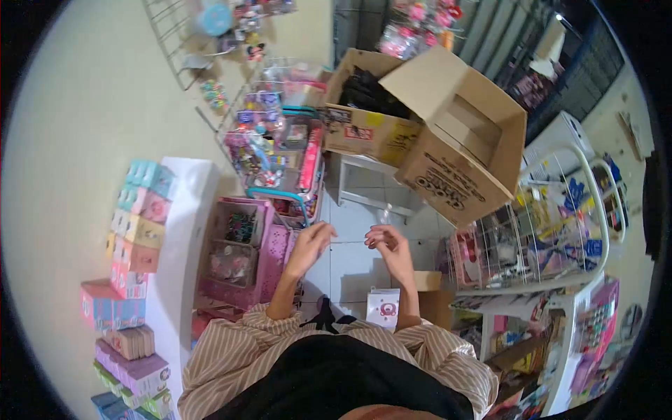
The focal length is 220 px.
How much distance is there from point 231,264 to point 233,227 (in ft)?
0.43

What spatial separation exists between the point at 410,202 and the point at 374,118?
101.6 centimetres

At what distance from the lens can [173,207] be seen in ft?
1.07

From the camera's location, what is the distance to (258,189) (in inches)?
31.28

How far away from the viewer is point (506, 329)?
0.58 metres

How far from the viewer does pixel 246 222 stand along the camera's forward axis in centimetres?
56.6

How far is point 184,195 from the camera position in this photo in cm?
33.6

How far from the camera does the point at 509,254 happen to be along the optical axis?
2.186 feet

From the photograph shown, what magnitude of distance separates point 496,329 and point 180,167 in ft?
4.00

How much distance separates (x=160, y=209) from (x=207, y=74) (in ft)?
1.13

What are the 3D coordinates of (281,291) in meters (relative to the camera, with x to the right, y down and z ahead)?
(-0.087, 0.152, 0.353)

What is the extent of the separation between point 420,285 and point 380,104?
84.9 centimetres

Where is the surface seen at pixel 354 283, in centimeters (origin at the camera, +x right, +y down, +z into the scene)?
(15.4, 51.4, 135.0)

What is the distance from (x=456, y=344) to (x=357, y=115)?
2.055ft

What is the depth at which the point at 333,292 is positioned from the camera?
1287 millimetres

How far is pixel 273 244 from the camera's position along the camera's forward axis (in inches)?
33.07

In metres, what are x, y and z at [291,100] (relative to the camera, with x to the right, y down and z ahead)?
(-0.184, -0.493, 0.915)

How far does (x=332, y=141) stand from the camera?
770 mm
